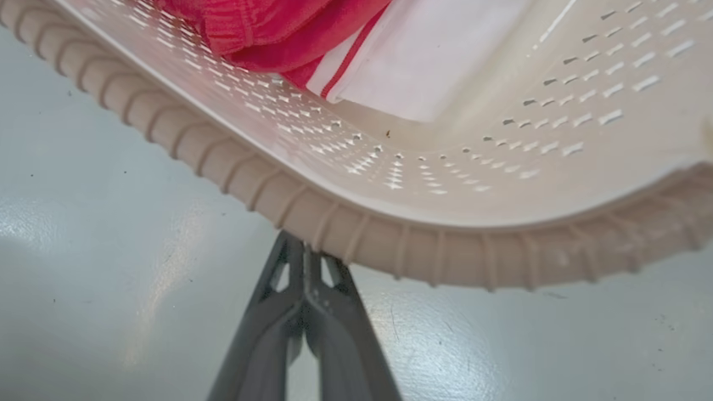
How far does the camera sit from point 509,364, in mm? 235
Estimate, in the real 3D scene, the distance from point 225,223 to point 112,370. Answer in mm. 134
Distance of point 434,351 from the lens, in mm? 238
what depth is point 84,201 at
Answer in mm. 250
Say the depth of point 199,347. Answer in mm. 255
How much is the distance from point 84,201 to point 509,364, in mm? 267
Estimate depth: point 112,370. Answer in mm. 266
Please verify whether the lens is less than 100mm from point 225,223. no
